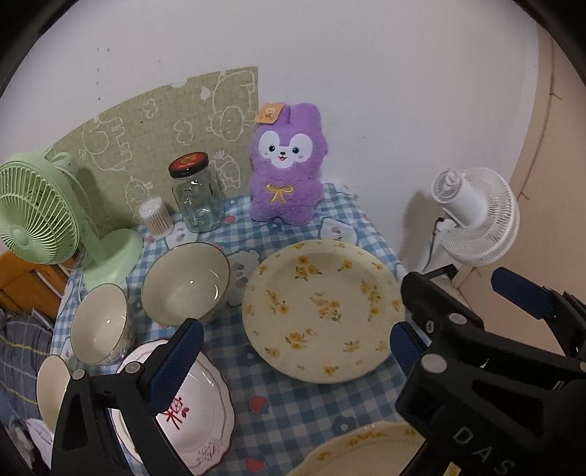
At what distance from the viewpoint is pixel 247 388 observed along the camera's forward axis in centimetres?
22.8

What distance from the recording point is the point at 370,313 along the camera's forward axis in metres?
0.278

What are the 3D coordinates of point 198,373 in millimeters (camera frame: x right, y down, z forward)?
(-115, 138, 222)

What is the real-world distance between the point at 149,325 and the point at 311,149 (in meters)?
0.381

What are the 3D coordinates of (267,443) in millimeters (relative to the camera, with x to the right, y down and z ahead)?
(-30, 207, 183)

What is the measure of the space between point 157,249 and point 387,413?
464 millimetres

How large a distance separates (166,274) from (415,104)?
618 mm

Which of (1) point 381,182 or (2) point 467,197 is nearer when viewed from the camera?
(2) point 467,197

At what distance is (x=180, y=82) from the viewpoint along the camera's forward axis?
26.4 centimetres

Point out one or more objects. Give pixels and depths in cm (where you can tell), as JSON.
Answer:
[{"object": "yellow floral plate", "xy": [322, 311], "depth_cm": 29.4}, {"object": "glass jar", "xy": [196, 194]}, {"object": "blue checked table", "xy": [293, 406], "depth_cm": 21.4}, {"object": "green fan", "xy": [40, 216]}, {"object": "purple plush rabbit", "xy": [286, 165], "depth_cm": 34.6}]

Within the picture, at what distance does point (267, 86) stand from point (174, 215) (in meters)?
0.332

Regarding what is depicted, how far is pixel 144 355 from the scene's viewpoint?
221mm

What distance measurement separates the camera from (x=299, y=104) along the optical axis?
0.330m

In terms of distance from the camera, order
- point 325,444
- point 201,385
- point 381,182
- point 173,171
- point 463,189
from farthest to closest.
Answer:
point 381,182 > point 463,189 > point 173,171 > point 201,385 > point 325,444

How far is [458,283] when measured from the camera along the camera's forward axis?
43.29 inches

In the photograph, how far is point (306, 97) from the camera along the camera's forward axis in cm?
35.3

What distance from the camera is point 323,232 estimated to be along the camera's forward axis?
391mm

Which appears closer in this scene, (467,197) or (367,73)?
(367,73)
